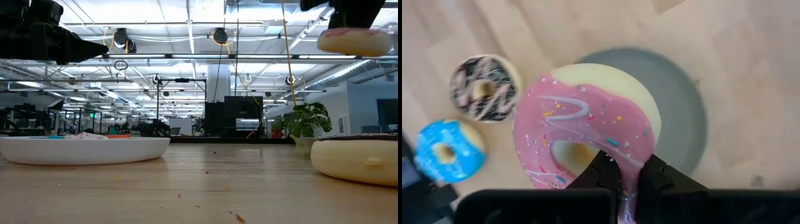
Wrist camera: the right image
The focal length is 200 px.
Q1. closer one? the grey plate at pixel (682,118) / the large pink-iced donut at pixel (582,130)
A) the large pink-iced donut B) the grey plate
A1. A

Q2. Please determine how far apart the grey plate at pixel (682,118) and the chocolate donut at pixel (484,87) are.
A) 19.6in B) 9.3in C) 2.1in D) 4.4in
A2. B

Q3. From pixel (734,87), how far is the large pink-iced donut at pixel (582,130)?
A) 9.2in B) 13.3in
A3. A

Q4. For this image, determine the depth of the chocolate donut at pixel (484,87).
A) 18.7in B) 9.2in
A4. B

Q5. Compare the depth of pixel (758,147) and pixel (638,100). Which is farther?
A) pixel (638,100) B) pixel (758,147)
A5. B

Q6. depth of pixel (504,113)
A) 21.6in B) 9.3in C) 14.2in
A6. B

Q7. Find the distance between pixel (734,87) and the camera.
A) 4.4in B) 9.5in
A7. B

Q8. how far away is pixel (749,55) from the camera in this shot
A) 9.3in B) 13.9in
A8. A

